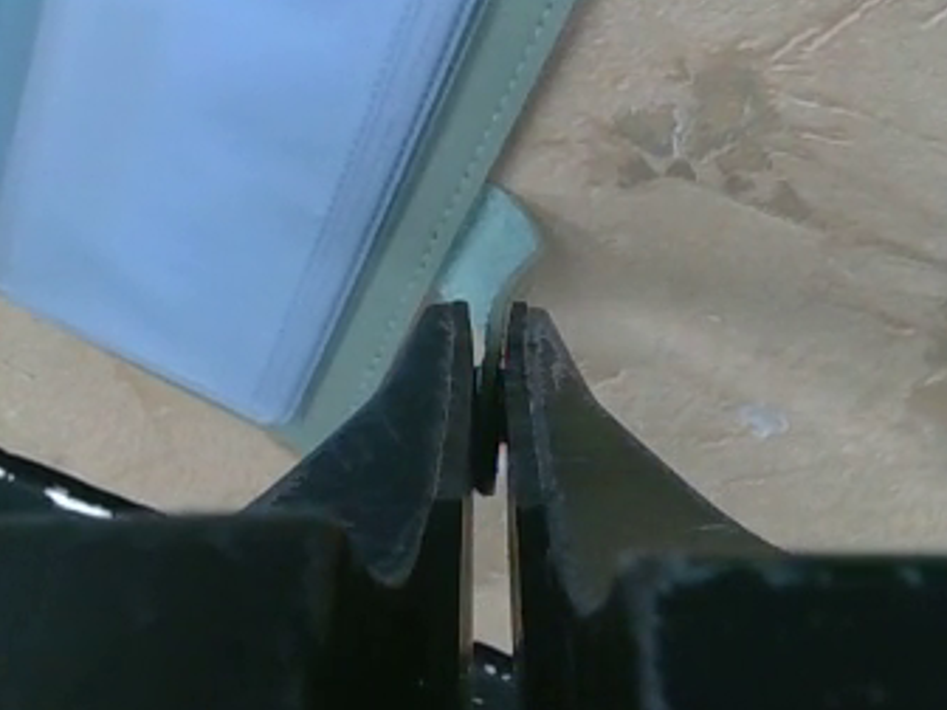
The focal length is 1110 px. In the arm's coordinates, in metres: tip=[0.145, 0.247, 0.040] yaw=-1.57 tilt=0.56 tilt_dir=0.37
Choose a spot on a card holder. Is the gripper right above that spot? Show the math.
Card holder: at (91, 21)
Spot straight below the gripper: (534, 254)
Offset right in the picture: about -0.071 m
Offset up in the picture: about 0.035 m
Picture right, in the arm's axes = (cos(yaw), sin(yaw)) = (cos(-1.57), sin(-1.57)) = (0.001, -1.000)
Picture up, in the arm's axes = (-sin(yaw), cos(yaw)) = (1.000, 0.001)
Move = offset right * picture right + offset up * picture up = -0.071 * (0.001, -1.000) + 0.035 * (1.000, 0.001) = (0.035, 0.071) m
Goal = tip + move = (0.145, 0.247) + (0.035, 0.071) = (0.180, 0.318) m
Distance to move = sqrt(0.035^2 + 0.071^2) = 0.079 m
Lined up (within 0.02 m)? 0.079 >= 0.02, so no
